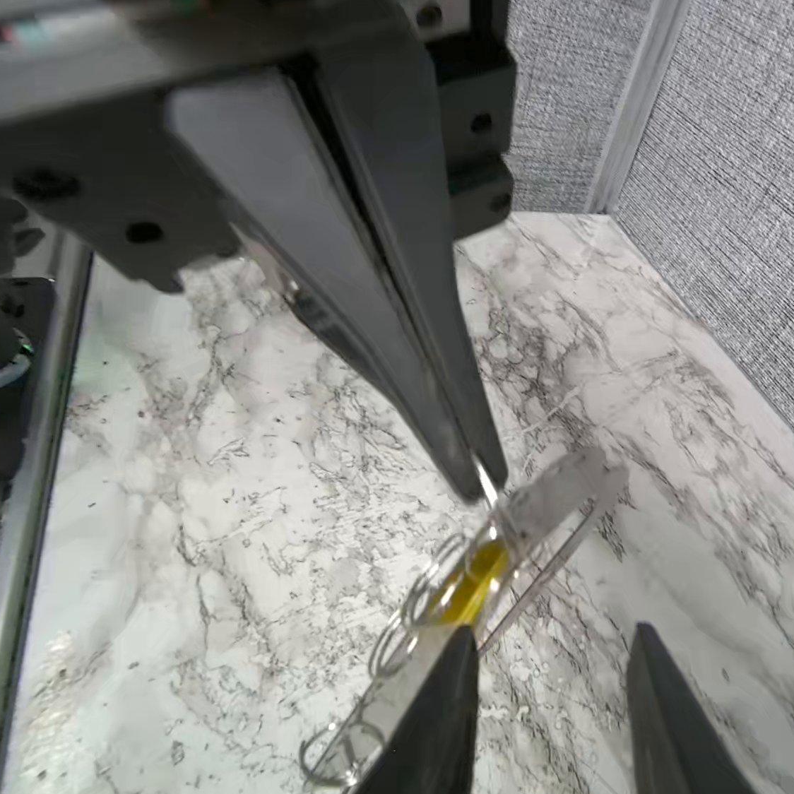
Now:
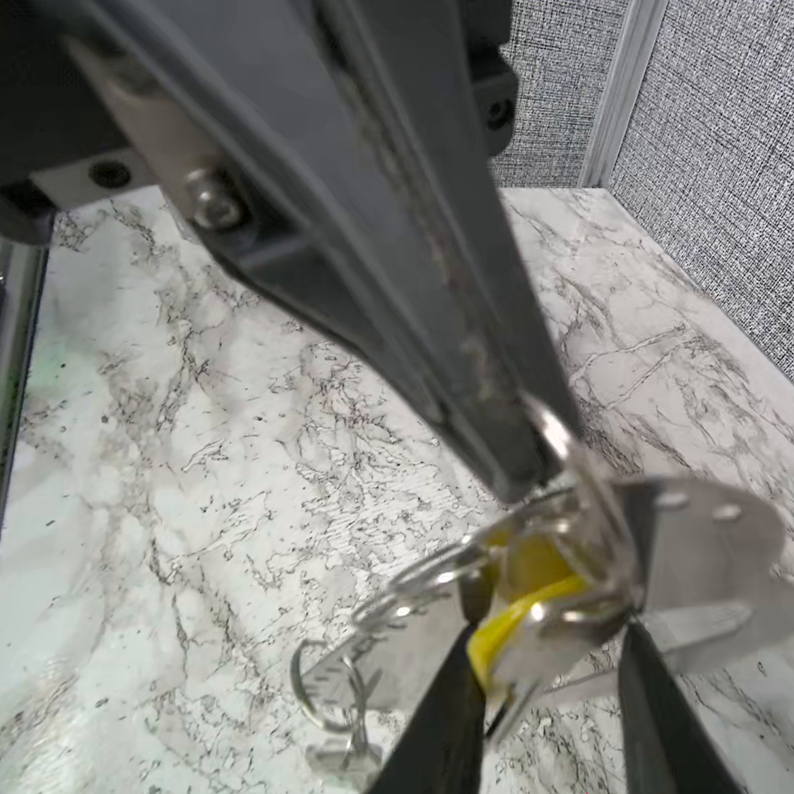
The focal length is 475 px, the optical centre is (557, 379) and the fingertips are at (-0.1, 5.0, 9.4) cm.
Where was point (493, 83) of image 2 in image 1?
[490, 186]
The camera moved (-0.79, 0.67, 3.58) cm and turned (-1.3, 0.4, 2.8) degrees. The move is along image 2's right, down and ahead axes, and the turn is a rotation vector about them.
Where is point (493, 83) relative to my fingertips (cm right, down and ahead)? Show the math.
In image 1: (490, 186)
Lens distortion: small
With the camera's turn undone = (490, 186) rotated by (1.3, -0.4, -2.8) degrees = (476, 177)
Disparity in y = 177 - 83 = 94 px
Pixels from centre = 177 - 379 = -202 px
Depth = (focal length · move down - pixels from centre · move ahead) / disparity = (475 · 0.67 - (-202) · 3.58) / 94 = (318.25 - (-723.16)) / 94 = 1041.41 / 94 = 11.1 cm
Right of the camera ≈ -1.5 cm
Down from the camera ≈ -6.5 cm
From the fingertips = (right, down, depth) - fingertips = (-1.5, -6.5, 11.1) - (-0.1, 5.0, 9.4) = (-1.4, -11.5, 1.7) cm
Between the fingers? no
